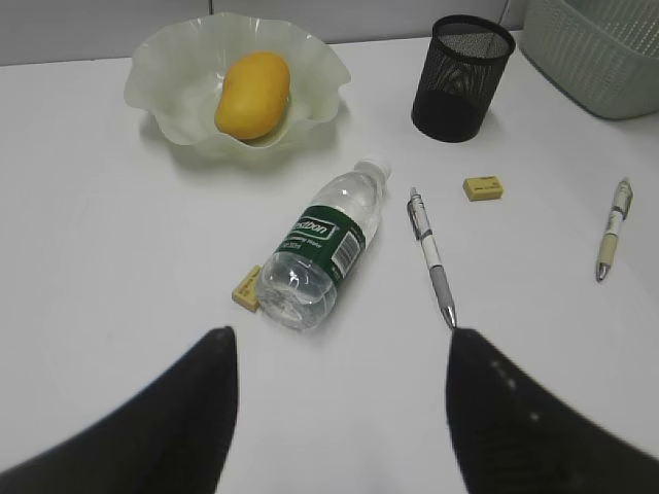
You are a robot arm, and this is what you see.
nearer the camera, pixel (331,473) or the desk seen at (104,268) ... pixel (331,473)
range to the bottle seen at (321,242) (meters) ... 0.370
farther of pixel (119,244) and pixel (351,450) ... pixel (119,244)
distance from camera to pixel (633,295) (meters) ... 0.436
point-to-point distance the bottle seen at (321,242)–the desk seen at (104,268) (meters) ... 0.178
